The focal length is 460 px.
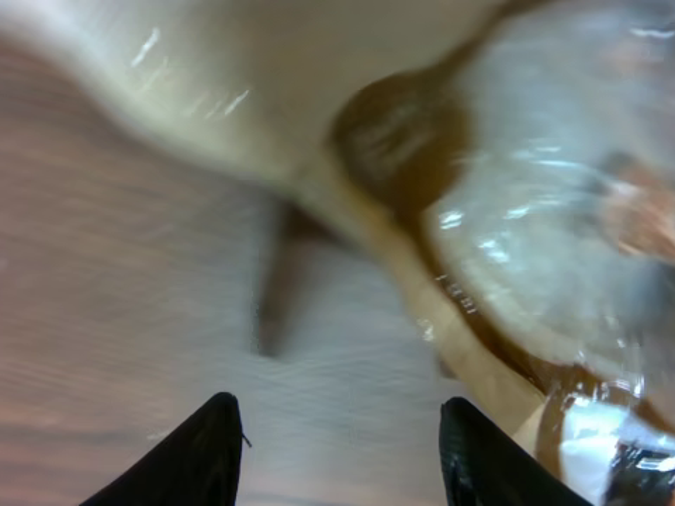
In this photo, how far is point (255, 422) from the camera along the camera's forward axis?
121 millimetres

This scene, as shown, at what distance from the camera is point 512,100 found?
7.6 cm

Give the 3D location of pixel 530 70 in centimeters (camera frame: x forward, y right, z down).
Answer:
(7.3, 3.1, -3.0)

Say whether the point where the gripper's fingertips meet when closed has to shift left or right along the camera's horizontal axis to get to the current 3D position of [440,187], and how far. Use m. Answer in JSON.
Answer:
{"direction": "right", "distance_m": 0.018}

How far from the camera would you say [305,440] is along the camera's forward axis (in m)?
0.122

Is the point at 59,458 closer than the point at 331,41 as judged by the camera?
No

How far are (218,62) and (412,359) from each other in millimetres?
73

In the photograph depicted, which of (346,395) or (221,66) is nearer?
(221,66)

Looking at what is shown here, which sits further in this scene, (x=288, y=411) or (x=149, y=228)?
(x=288, y=411)

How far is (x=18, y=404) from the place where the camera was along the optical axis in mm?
129

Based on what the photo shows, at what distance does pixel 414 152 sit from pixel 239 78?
3.3 cm

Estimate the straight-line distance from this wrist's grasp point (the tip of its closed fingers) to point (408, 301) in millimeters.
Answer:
28

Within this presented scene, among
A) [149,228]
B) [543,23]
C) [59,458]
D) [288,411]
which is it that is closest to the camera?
[543,23]

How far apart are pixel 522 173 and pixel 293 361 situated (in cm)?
6.5

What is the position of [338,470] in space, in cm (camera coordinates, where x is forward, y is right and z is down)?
(12.7, 0.0, 6.0)

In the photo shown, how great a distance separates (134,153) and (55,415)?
88 mm

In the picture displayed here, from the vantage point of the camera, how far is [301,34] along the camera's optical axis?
0.074m

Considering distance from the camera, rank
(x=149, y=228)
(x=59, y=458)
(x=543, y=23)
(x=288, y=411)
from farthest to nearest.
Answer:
1. (x=59, y=458)
2. (x=288, y=411)
3. (x=149, y=228)
4. (x=543, y=23)

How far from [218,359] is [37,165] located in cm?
5.7

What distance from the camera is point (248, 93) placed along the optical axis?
0.080 meters

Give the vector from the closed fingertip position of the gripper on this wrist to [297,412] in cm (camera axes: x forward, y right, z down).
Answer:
(2.2, -1.2, 0.7)

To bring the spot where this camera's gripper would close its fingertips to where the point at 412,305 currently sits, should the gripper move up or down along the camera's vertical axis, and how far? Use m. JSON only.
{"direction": "up", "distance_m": 0.023}

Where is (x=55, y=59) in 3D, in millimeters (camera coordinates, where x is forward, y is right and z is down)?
(81, -50, -34)

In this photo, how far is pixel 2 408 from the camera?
0.131 m

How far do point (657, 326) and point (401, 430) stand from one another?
2.47 inches

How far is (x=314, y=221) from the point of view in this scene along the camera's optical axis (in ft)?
0.297

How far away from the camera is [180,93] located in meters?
0.081
